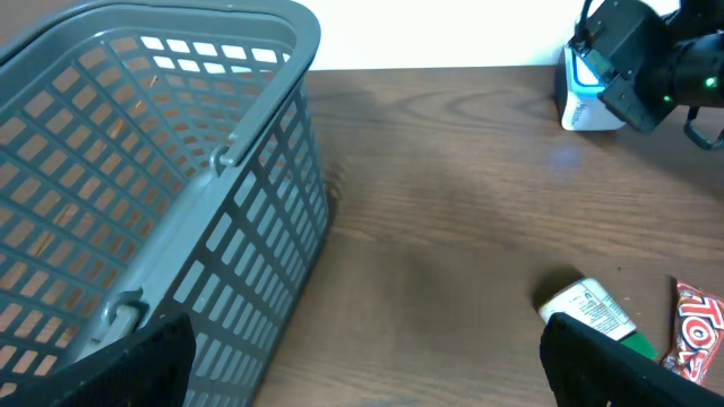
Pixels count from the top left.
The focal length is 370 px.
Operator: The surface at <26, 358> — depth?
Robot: 0.395 meters
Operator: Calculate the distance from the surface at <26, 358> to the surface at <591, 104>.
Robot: 0.744 meters
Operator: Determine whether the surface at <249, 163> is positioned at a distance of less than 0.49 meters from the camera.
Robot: Yes
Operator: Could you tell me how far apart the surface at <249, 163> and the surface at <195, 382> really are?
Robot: 0.171 meters
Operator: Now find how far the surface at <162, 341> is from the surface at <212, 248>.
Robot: 0.169 meters
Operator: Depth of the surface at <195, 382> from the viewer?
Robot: 0.268 meters
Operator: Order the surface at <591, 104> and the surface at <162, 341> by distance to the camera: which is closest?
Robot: The surface at <162, 341>
